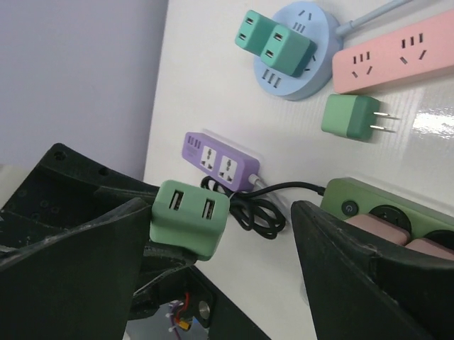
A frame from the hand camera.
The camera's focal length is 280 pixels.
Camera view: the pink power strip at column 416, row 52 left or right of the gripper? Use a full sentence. Compared with the jaws, the pink power strip at column 416, row 52 is off to the right.
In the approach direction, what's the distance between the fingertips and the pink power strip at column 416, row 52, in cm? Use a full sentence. The approach depth from the fingertips to the pink power strip at column 416, row 52 is about 13.8 centimetres.
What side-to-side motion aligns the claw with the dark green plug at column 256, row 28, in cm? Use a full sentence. To line the gripper up with the dark green plug at column 256, row 28, it needs to move 3.6 centimetres right.
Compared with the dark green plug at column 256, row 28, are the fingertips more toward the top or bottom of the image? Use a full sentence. The fingertips are closer to the bottom edge than the dark green plug at column 256, row 28.
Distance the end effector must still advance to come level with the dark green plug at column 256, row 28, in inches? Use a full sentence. The remaining forward travel before the fingers are even with the dark green plug at column 256, row 28 is 9.1 inches.
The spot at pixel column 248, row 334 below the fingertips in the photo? Yes.
